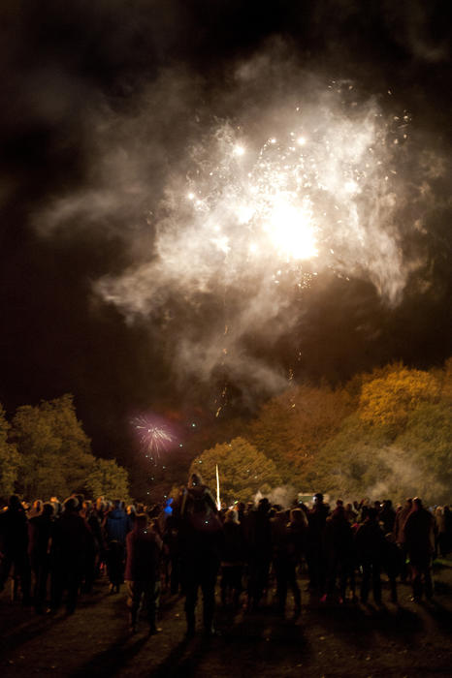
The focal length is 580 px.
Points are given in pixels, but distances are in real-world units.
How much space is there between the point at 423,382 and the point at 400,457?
734 centimetres

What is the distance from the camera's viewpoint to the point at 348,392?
52.9 metres

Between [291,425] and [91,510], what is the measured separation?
42039mm

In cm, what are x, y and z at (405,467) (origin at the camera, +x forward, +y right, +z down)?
(3853, 1197, 855)

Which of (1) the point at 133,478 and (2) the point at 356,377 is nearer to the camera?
(2) the point at 356,377

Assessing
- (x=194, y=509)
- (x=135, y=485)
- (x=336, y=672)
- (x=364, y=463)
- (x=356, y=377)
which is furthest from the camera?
(x=135, y=485)

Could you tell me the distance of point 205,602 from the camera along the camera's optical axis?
26.0 ft

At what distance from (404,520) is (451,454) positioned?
26685 mm

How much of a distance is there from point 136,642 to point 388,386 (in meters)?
39.9

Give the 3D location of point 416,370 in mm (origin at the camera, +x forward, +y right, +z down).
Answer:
(45875, 15092, 2496)

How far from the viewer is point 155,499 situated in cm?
6875

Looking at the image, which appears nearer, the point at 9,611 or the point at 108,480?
the point at 9,611

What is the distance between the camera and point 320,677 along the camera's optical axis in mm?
6098

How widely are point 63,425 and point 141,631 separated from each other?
4693 centimetres

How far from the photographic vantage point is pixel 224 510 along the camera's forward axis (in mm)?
17562

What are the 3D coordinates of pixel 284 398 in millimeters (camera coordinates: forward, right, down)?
(57031, 5777, 5872)

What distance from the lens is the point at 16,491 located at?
48.7m

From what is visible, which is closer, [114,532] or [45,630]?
[45,630]

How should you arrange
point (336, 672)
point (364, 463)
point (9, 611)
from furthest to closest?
point (364, 463) → point (9, 611) → point (336, 672)

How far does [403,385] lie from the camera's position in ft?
145

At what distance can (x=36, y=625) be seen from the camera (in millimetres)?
8898

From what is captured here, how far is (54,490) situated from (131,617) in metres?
43.5

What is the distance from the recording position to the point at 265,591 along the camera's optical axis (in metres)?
12.4
